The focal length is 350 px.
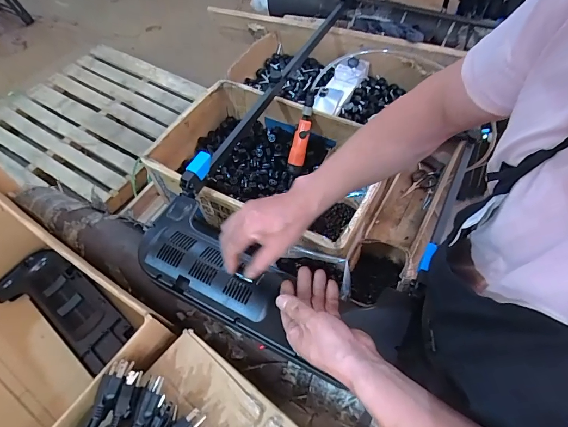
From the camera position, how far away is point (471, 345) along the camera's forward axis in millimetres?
355

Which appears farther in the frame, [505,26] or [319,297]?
[319,297]

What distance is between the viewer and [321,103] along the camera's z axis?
1051 mm

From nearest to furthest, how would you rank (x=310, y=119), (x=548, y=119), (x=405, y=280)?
(x=548, y=119) < (x=405, y=280) < (x=310, y=119)

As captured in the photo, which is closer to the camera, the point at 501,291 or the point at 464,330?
the point at 501,291

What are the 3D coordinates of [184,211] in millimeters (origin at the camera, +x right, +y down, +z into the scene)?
(-191, -5, 681)

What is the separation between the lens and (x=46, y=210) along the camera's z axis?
2.470ft

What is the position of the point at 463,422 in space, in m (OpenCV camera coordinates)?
(0.189, 0.220, 0.374)

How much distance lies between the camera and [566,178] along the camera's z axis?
27.6 cm

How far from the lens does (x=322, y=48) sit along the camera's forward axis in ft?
3.647

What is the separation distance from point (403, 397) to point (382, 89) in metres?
0.923

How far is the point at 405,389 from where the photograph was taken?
0.392 meters

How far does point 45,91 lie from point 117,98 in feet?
1.725

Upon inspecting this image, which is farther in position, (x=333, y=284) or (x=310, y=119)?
(x=310, y=119)

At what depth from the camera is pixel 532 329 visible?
0.276 meters

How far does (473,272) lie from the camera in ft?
1.236

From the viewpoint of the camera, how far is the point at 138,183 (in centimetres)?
181.2

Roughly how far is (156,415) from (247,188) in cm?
56.7

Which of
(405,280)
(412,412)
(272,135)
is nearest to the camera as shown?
(412,412)

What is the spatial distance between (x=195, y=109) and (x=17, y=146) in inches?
65.99

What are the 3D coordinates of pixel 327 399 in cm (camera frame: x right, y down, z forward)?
(6.7, 28.5, 54.4)

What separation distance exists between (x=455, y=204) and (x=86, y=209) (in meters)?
0.753

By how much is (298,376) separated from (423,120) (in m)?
0.423
